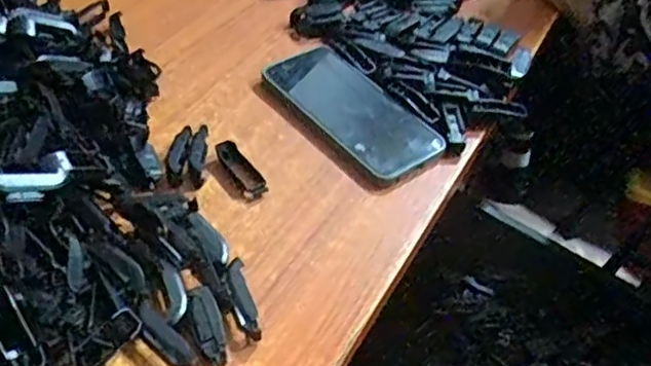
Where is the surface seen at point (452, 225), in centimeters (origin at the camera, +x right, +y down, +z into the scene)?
(18.1, 6.1, 88.7)

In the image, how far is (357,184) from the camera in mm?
482

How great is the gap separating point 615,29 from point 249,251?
46.0 cm

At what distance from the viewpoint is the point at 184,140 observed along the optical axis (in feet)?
1.593

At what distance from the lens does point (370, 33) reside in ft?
1.979

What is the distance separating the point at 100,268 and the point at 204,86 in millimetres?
221

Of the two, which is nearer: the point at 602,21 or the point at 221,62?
the point at 221,62

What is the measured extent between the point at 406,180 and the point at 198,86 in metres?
0.202

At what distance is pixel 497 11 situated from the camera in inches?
27.76

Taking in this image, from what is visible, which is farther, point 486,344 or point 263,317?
point 486,344

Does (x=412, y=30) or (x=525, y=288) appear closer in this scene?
(x=412, y=30)

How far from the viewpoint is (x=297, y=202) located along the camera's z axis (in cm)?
46.6

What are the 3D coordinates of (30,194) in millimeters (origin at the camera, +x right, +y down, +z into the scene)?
(-173, 7, 365)

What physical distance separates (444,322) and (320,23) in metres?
0.435

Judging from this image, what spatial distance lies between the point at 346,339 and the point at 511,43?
14.49 inches

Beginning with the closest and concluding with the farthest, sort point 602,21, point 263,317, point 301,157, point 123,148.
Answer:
point 263,317
point 123,148
point 301,157
point 602,21

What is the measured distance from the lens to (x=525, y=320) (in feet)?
2.716

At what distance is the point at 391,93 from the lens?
21.45 inches

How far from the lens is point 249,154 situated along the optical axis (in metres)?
0.493

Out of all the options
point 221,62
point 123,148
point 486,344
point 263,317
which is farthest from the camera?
point 486,344

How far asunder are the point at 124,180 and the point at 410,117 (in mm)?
238

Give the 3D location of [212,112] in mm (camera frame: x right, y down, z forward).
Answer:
(-96, -60, 527)

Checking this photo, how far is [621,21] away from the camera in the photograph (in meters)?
0.632
